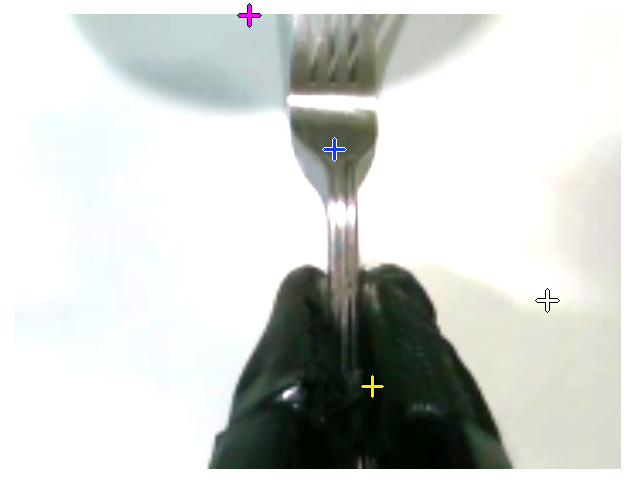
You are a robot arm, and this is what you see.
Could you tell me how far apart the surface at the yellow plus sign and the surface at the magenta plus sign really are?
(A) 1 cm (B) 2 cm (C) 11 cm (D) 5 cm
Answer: C
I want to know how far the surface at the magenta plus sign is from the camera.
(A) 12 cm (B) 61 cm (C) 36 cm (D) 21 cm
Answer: A
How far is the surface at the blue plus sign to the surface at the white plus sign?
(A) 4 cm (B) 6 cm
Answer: B
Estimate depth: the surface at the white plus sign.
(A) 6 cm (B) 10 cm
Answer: B
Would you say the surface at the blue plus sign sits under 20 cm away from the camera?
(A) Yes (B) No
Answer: A
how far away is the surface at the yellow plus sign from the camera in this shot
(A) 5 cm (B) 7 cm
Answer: B
